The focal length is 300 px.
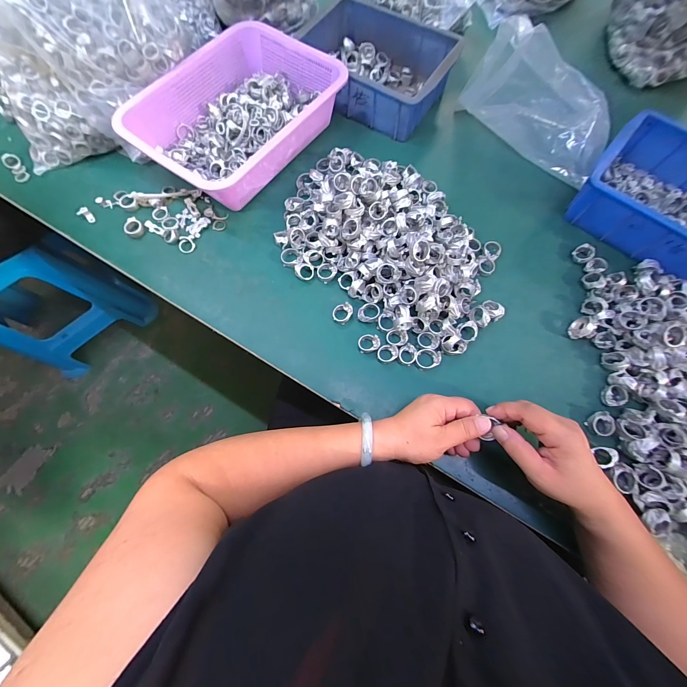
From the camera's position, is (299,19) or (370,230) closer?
(370,230)

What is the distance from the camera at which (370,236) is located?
0.404 meters

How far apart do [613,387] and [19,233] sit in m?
1.219

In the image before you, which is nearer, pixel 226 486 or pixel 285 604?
pixel 285 604

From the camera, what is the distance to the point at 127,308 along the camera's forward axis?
42.31 inches

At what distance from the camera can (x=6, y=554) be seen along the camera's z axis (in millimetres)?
922

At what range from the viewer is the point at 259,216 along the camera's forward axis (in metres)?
0.464

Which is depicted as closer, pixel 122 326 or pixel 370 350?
pixel 370 350

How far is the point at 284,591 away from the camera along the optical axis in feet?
0.534

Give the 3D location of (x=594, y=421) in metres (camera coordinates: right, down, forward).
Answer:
(0.304, 0.095, 0.359)

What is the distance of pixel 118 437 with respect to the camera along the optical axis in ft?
3.428

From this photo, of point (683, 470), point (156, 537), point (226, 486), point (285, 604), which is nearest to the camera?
point (285, 604)

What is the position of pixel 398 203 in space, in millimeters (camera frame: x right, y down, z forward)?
(80, -202, 429)

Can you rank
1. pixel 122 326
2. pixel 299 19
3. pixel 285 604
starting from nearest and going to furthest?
pixel 285 604, pixel 299 19, pixel 122 326

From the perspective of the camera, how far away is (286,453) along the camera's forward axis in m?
0.288

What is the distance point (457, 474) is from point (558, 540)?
0.126 meters

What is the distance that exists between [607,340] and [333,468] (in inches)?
15.35

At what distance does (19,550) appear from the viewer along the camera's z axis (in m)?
0.927

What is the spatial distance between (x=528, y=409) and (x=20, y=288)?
161.8 centimetres

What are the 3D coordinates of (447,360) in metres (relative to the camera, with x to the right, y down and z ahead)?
(0.136, 0.022, 0.388)

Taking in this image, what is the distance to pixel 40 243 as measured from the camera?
30.29 inches

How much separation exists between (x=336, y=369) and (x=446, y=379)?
14.4cm

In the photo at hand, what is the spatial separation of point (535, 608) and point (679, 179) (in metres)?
0.594
